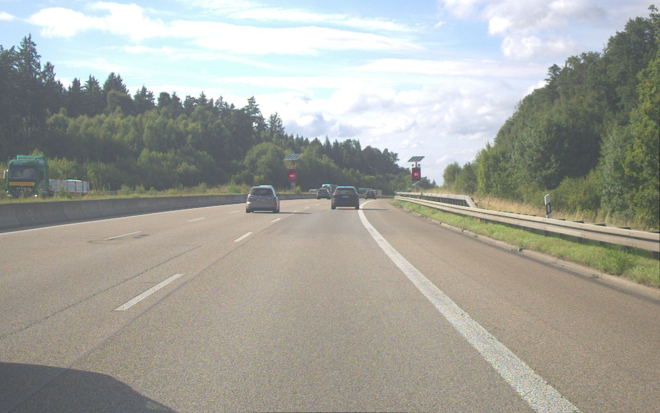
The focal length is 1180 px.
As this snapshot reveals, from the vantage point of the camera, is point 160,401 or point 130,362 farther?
point 130,362

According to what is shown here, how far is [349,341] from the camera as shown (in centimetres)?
1139

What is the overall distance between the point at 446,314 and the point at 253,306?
94.4 inches

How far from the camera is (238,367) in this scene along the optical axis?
9694 mm

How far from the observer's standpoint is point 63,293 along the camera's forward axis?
15.9 m

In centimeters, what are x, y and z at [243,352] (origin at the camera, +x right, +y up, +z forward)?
(-76, -134, 1062)

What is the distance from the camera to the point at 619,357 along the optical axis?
10462 millimetres

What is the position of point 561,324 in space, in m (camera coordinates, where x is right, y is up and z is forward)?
(2.57, -1.33, 12.97)

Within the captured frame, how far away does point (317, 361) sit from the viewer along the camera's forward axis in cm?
1003

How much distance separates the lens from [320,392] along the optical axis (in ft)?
28.4

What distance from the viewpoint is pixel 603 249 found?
2396cm

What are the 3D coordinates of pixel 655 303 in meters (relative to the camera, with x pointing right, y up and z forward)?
(4.28, -1.31, 15.39)

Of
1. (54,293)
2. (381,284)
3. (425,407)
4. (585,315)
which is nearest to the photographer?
(425,407)

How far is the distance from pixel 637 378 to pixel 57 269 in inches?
504

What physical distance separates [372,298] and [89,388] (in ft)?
24.5

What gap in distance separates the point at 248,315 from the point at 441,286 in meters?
4.73

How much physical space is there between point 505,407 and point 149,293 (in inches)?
347

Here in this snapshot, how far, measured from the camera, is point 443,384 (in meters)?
9.02

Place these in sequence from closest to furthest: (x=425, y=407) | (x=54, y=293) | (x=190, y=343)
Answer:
(x=425, y=407)
(x=190, y=343)
(x=54, y=293)

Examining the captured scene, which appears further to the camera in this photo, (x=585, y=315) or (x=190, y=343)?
(x=585, y=315)

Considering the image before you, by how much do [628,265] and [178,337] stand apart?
10301mm

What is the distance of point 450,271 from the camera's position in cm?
2061
